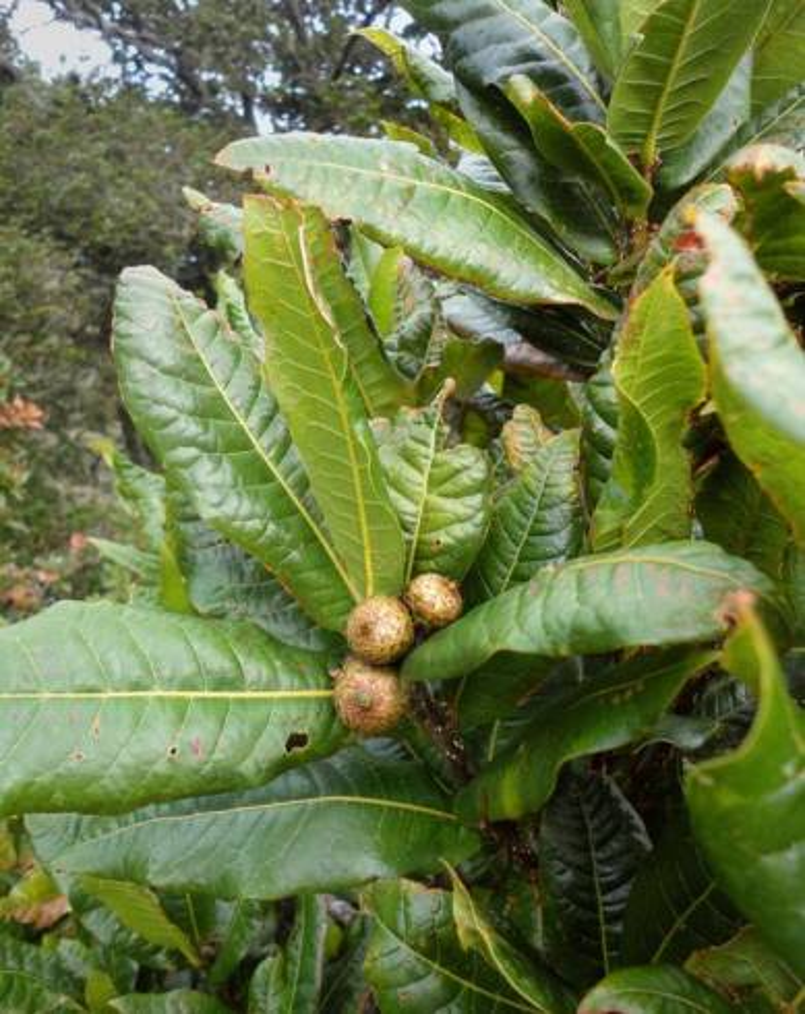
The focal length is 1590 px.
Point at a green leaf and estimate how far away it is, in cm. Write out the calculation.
Pixel: (263, 826)
Endpoints: (40, 855), (454, 818)
Apparent span = sqrt((454 - 40)^2 + (855 - 818)^2) = 416 px
Actual span ≈ 10.4 cm
Depth = focal length * actual span / apparent span = 1590 * 10.4 / 416 = 39.8 cm
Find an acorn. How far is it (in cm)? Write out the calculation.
Pixel: (369, 698)
Endpoints: (344, 663), (392, 727)
Apparent span = sqrt((392 - 344)^2 + (727 - 663)^2) = 80 px
Actual span ≈ 1.9 cm
Depth = focal length * actual span / apparent span = 1590 * 1.9 / 80 = 37.8 cm
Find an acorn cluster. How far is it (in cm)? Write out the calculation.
Pixel: (388, 646)
Endpoints: (346, 725), (433, 574)
Apparent span = sqrt((433 - 346)^2 + (725 - 574)^2) = 174 px
Actual span ≈ 4.1 cm
Depth = focal length * actual span / apparent span = 1590 * 4.1 / 174 = 37.5 cm
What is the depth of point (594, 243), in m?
0.435
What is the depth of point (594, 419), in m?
0.386
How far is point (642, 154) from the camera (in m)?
0.421
